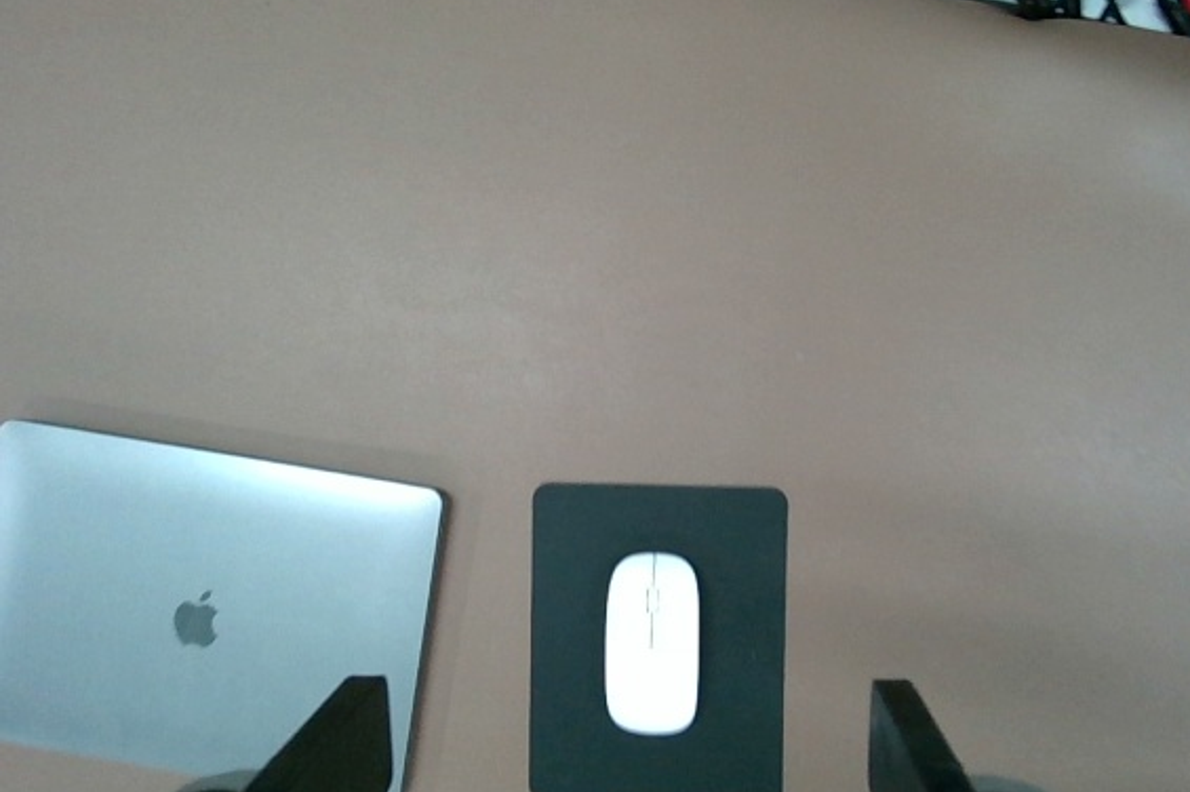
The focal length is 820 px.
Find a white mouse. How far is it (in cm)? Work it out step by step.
Position in the image: (653, 635)
Edge pixels: (651, 552), (651, 734)
Size in pixels = 734 - 552 = 182 px
Actual size ≈ 11.3 cm
Distance = focal length * actual size / size in pixels = 820 * 11.3 / 182 = 50.9 cm
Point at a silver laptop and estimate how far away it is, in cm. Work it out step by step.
Position in the image: (194, 595)
Edge pixels: (175, 770), (226, 456)
Size in pixels = sqrt((226 - 175)^2 + (770 - 456)^2) = 318 px
Actual size ≈ 21.1 cm
Distance = focal length * actual size / size in pixels = 820 * 21.1 / 318 = 54.4 cm
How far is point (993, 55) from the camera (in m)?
0.52
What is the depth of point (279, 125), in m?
0.54
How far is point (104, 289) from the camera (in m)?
0.54
